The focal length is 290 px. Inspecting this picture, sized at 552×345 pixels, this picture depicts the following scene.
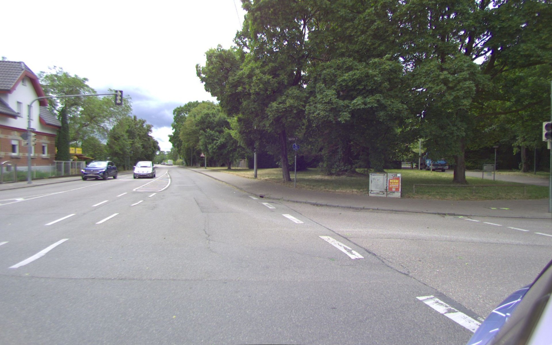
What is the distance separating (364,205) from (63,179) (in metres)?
22.9

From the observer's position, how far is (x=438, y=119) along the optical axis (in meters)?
12.0

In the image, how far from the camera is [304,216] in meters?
8.74

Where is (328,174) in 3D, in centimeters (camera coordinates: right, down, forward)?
(529, 50, 2700)

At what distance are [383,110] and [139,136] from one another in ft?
194

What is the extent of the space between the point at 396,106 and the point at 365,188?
531 cm

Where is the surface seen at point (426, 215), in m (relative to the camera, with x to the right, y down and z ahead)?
(5.04, 1.46, 9.32)

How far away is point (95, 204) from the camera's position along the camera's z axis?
10223mm

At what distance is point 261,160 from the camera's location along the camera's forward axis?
47261 millimetres

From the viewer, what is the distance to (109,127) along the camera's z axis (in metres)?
45.9

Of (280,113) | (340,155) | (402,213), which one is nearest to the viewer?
(402,213)

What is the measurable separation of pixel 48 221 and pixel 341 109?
1052 cm

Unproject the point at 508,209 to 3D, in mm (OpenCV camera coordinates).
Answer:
(8563, 1389, 10335)

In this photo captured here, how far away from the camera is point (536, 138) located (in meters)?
27.7

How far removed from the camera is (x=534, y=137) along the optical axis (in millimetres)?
28016

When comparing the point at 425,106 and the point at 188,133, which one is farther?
the point at 188,133

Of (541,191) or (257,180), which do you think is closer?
(541,191)

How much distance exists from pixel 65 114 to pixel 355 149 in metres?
31.9

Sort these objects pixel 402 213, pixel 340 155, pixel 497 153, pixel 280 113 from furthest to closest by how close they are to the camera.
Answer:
pixel 497 153
pixel 340 155
pixel 280 113
pixel 402 213

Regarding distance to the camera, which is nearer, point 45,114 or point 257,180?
point 257,180

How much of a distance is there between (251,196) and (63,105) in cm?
2891

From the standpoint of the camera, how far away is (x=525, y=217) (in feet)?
30.0

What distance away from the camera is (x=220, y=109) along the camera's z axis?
871 inches
